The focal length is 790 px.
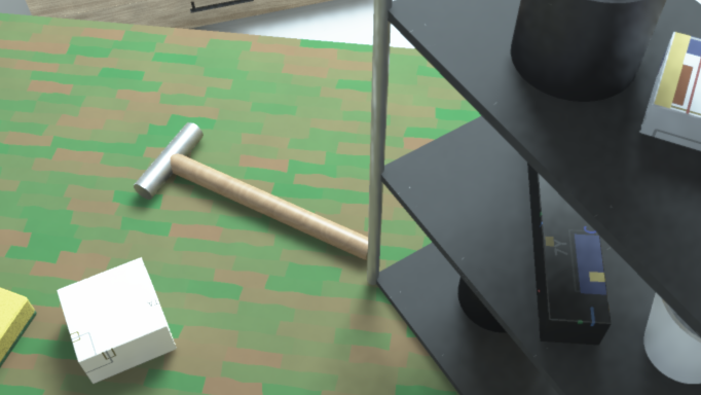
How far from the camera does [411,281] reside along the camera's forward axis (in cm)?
88.1

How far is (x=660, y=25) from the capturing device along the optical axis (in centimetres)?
56.0

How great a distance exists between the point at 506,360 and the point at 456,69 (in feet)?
1.30

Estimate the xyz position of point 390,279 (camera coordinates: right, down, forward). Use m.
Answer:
(0.044, 0.091, 0.883)

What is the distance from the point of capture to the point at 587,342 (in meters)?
0.62

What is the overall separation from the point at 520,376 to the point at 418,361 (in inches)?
4.14

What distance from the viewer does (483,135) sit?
0.75m

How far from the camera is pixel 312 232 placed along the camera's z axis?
911mm

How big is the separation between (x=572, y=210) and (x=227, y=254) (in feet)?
1.37

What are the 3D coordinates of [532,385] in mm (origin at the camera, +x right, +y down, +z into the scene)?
(186, 191, 809)

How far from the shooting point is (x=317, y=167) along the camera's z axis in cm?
98.8

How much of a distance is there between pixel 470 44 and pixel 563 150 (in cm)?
10.7

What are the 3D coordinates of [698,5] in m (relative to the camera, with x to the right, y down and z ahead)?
(0.248, -0.137, 0.571)

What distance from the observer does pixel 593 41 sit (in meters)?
0.48

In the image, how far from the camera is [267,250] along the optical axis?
3.007 feet

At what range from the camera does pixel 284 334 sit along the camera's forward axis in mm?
853
